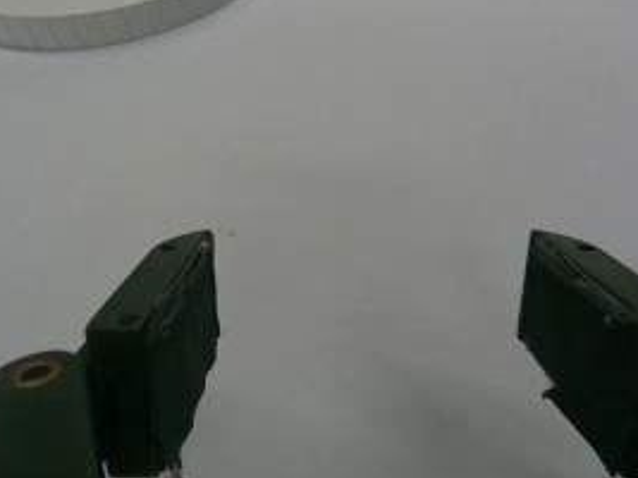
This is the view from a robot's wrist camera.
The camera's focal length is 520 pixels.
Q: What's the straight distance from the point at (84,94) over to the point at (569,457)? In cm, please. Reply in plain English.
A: A straight line from the point at (84,94) to the point at (569,457) would be 20.0 cm long.
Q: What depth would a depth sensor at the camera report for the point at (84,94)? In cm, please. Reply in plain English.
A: The image puts the point at (84,94) at a depth of 20.0 cm.
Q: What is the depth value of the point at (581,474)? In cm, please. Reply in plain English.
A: The depth of the point at (581,474) is 11.8 cm.
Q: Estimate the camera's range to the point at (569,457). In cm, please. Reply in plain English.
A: Relative to the camera, the point at (569,457) sits at a depth of 12.0 cm.
